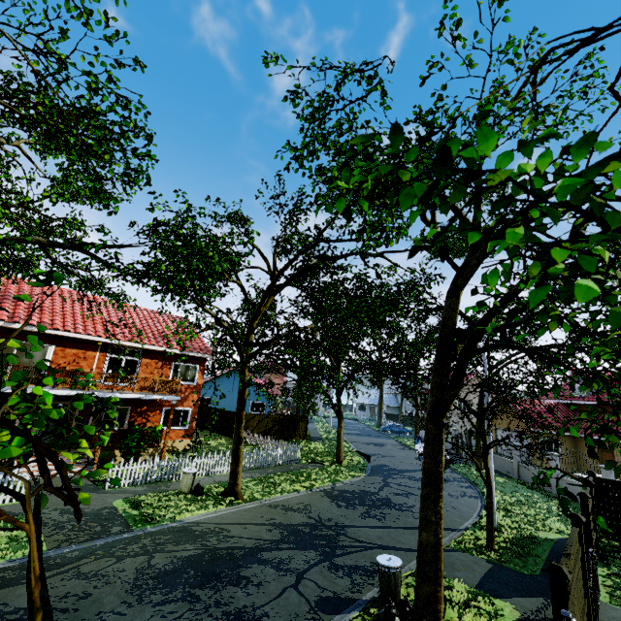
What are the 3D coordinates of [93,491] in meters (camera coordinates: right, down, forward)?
(-9.15, 7.63, 13.09)

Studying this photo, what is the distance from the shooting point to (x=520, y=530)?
44.4 feet

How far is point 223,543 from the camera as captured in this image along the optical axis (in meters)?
10.1

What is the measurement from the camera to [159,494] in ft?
44.3

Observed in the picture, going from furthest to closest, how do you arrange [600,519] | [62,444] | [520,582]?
[520,582], [600,519], [62,444]

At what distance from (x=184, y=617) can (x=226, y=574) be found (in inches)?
70.1

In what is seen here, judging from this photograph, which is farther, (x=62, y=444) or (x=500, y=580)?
(x=500, y=580)

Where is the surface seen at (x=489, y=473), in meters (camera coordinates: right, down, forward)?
(7.00, 6.35, 12.14)

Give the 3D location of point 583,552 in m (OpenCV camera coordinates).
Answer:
(6.36, 5.64, 7.23)

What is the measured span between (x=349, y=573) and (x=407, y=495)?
9.40 metres

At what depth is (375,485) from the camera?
18500 mm

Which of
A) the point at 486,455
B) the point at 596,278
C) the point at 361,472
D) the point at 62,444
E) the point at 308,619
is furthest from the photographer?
the point at 361,472

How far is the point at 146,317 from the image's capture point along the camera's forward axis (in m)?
23.2

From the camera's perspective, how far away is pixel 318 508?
45.8 feet

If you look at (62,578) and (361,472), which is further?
(361,472)

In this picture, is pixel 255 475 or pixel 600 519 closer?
pixel 600 519

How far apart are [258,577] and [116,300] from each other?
32.5ft

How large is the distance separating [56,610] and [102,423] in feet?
29.4

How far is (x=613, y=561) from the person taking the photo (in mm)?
11320

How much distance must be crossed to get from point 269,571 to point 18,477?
10601 mm

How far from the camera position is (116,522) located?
35.4 feet

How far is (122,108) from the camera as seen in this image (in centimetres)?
700

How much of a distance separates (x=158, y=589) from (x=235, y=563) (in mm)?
2166
